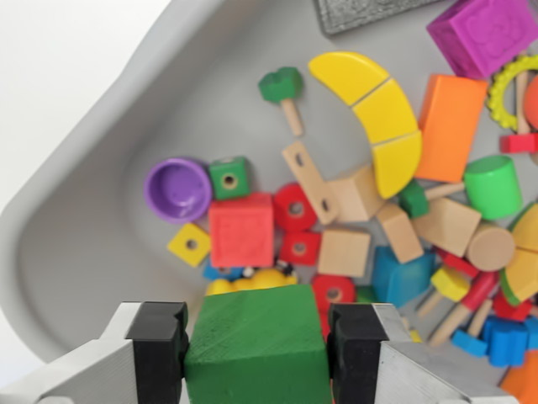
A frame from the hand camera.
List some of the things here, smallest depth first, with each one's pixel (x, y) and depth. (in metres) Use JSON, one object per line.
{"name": "purple cube", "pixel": [477, 38], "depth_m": 0.330}
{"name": "yellow square block", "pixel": [387, 114], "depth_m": 0.364}
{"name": "red square block", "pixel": [242, 230], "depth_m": 0.370}
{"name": "red square block", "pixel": [526, 142], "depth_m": 0.371}
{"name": "orange rectangular block", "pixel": [452, 108], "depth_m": 0.374}
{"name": "green cylinder block", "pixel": [492, 185], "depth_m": 0.376}
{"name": "blue block", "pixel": [395, 283], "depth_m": 0.384}
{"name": "purple cup", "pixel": [179, 191], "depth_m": 0.408}
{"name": "yellow square block", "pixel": [453, 285], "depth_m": 0.411}
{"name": "yellow square block", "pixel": [191, 244], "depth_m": 0.420}
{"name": "blue block", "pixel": [211, 273], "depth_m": 0.425}
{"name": "red square block", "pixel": [303, 248], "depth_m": 0.427}
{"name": "blue block", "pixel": [507, 340], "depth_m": 0.428}
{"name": "blue block", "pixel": [461, 339], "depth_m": 0.439}

